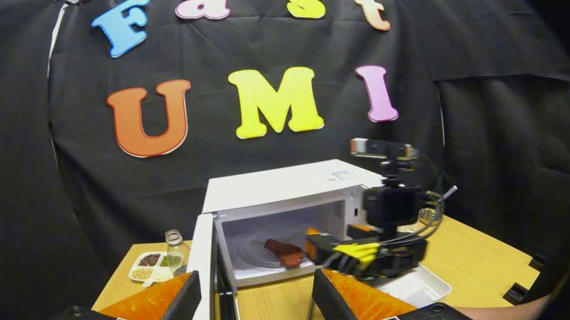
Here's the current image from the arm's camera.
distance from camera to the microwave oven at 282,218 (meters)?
roughly 0.648m
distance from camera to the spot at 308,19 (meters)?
roughly 0.828m
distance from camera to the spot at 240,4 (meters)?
roughly 0.728m
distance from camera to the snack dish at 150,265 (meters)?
roughly 0.482m
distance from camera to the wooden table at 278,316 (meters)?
roughly 0.345m
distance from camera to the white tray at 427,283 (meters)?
roughly 0.353m
